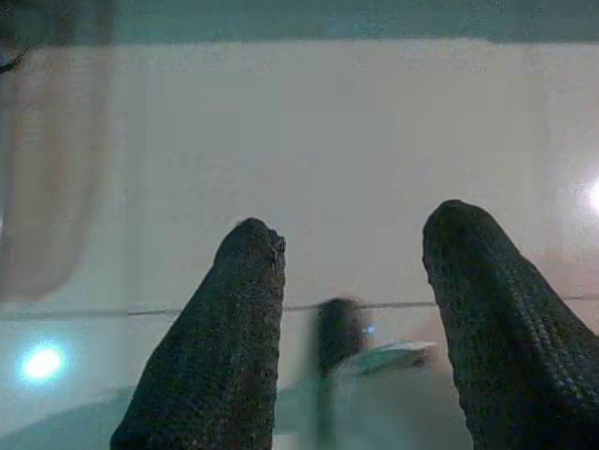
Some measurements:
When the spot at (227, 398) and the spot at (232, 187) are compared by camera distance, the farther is the spot at (232, 187).
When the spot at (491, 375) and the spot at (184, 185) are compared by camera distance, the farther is the spot at (184, 185).
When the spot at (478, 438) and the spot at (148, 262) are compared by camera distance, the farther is the spot at (148, 262).
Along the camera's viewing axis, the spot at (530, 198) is 62.1 cm out.
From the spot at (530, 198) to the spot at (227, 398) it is 64.5 cm.
